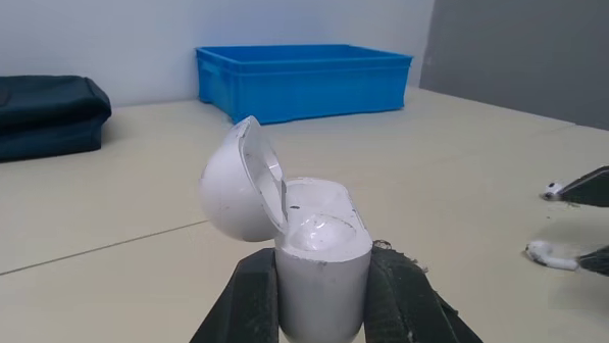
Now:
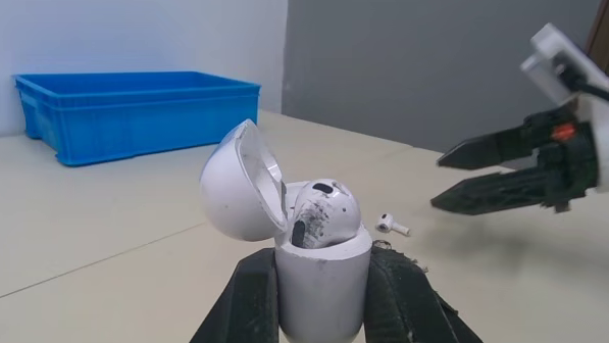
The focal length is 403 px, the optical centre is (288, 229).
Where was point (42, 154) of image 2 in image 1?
[213, 117]
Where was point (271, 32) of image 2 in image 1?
[422, 2]
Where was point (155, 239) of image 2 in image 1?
hidden
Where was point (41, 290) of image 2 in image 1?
hidden
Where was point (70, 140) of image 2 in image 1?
[242, 103]
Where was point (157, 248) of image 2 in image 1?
hidden
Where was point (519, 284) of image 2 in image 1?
out of view
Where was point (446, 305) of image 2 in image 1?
on the gripper
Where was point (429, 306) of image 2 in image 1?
on the gripper
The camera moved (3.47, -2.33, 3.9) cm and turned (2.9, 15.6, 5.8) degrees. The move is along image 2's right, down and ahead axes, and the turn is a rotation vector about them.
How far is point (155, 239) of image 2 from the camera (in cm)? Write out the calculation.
Match in image 1: hidden, so can't triangulate
Estimated depth ≈ 33.2 cm
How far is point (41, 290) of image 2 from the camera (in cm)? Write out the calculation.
Match in image 1: hidden, so can't triangulate
Estimated depth ≈ 26.0 cm
